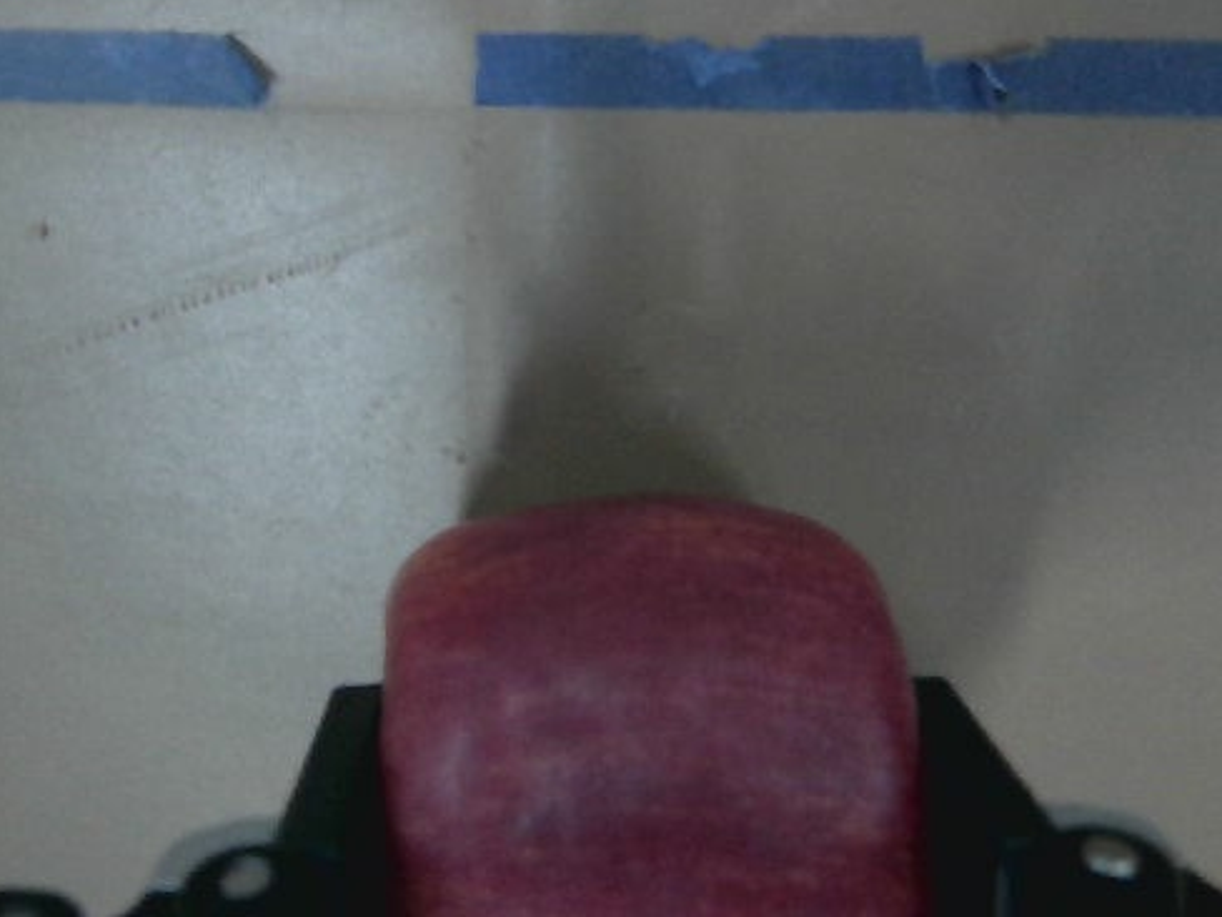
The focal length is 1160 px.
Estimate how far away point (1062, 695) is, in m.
0.187
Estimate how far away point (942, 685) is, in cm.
14.8
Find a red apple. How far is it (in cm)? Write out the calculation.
Position in the image: (649, 697)
Edges: (384, 707), (912, 707)
Size in the image = 912 - 384 = 528 px
Physical size ≈ 6.0 cm
Depth = focal length · physical size / size in the image = 1160 · 6.0 / 528 = 13.2 cm
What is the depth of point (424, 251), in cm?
16.9
